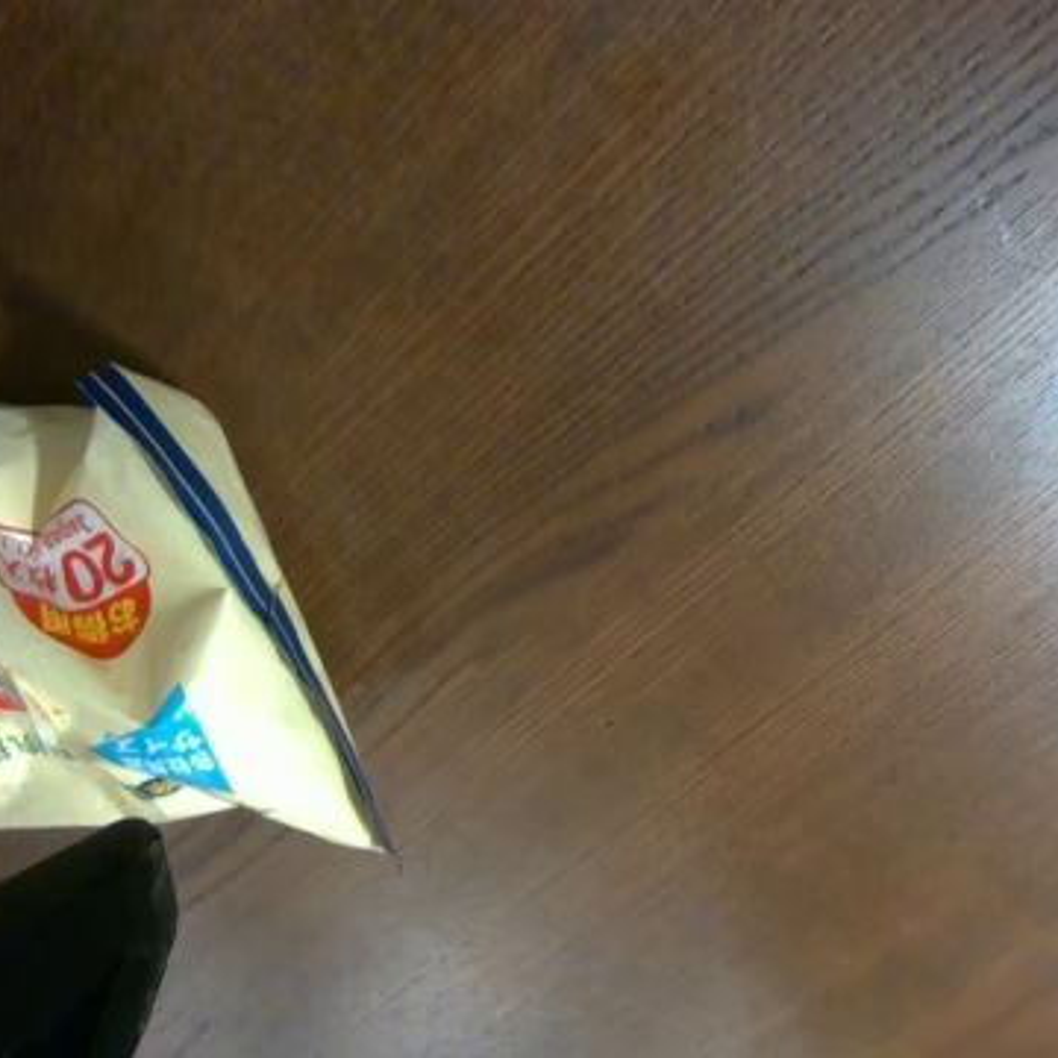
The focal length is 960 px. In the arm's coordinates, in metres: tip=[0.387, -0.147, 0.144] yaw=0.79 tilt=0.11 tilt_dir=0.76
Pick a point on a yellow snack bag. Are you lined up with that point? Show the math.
Yellow snack bag: at (7, 650)
Going straight down, the gripper lands at: (567, 410)
Offset right in the image ≈ -0.116 m
Offset up in the image ≈ -0.033 m
Image right, in the arm's axes = (cos(yaw), sin(yaw)) = (cos(0.79), sin(0.79)) = (0.704, 0.710)
Image up, in the arm's axes = (-sin(yaw), cos(yaw)) = (-0.710, 0.704)
Move = offset right × image right + offset up × image up = -0.116 × (0.704, 0.710) + (-0.033) × (-0.710, 0.704) = (-0.058, -0.106) m
New position = tip + move = (0.387, -0.147) + (-0.058, -0.106) = (0.329, -0.253) m
Length of the move = √((-0.058)² + (-0.106)²) = 0.121 m
Lined up (within 0.02 m)? 0.121 ≥ 0.02, so no
